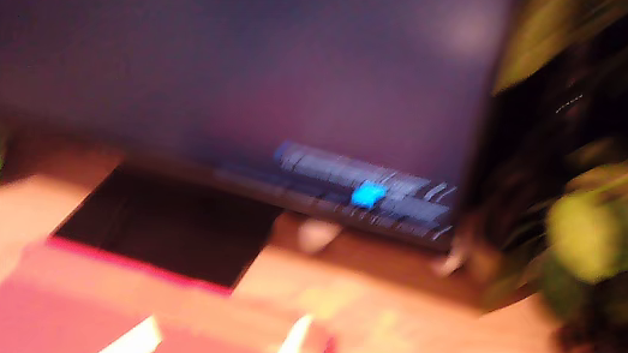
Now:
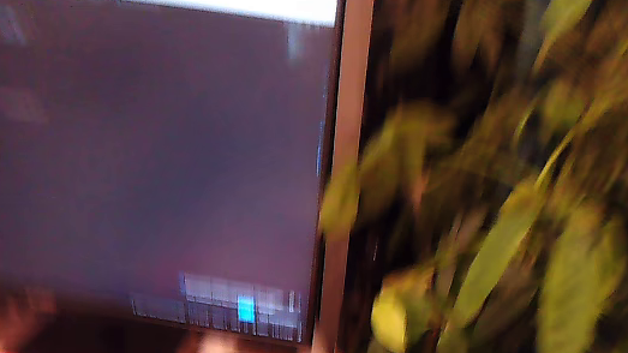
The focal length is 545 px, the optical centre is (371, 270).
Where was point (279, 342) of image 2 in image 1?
[406, 237]
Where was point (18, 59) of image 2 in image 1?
out of view
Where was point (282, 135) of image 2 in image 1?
out of view
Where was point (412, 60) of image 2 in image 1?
out of view
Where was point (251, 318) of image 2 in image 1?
[375, 206]
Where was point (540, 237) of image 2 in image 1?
out of view
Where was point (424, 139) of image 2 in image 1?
out of view
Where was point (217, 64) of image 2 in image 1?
out of view
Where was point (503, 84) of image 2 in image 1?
out of view
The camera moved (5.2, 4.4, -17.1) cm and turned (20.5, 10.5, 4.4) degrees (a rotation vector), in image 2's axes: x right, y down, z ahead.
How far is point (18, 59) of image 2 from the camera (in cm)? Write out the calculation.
In image 1: out of view, so can't triangulate
Estimated depth ≈ 47.0 cm
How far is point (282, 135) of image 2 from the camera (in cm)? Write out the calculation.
In image 1: out of view, so can't triangulate
Estimated depth ≈ 46.4 cm
